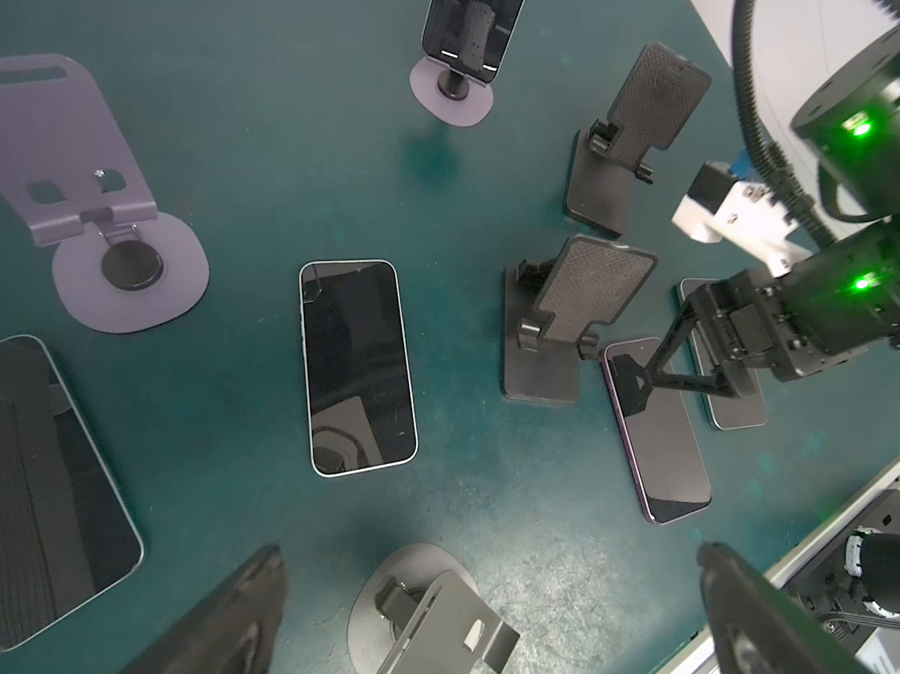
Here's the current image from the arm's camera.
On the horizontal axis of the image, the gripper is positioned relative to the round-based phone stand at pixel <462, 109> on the right.
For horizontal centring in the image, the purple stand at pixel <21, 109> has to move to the right.
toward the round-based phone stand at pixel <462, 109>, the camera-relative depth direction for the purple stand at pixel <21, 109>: farther
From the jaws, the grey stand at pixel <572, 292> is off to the right as seen in the photo.
